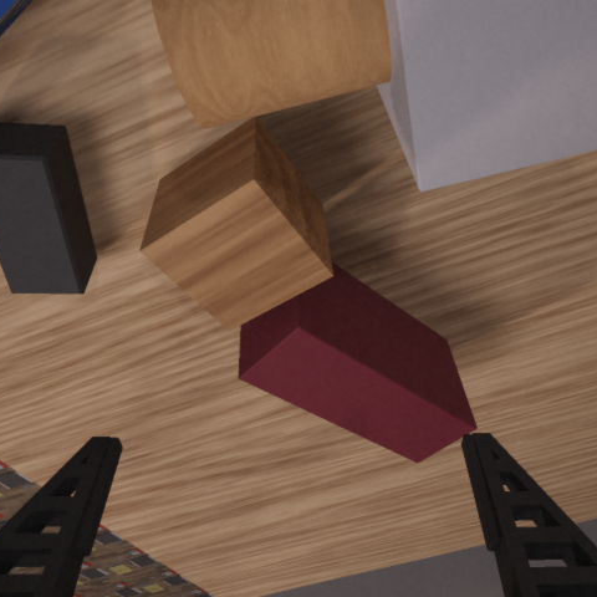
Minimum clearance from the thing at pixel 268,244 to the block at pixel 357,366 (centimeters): 0.6
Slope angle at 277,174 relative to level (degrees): 90
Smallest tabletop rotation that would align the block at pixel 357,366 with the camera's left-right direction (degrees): 41
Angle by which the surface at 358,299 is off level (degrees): 90
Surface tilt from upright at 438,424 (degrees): 90
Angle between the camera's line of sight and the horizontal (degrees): 48
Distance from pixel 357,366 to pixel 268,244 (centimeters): 6.8
